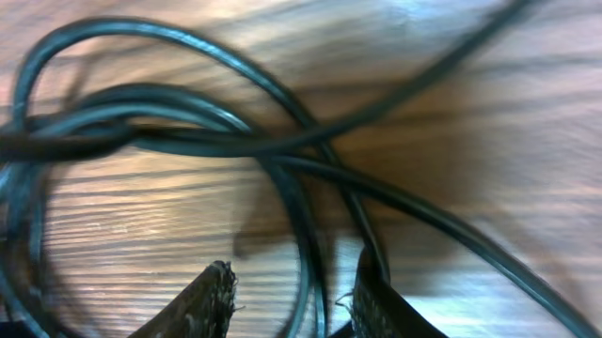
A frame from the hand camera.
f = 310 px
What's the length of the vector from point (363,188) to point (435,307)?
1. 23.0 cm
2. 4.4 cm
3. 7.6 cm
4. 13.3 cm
2. 4.4 cm

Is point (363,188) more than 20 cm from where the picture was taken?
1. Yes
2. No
2. No

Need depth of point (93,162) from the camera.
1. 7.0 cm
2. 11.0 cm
2. 11.0 cm

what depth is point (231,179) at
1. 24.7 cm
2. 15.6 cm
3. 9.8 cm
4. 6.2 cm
3. 9.8 cm

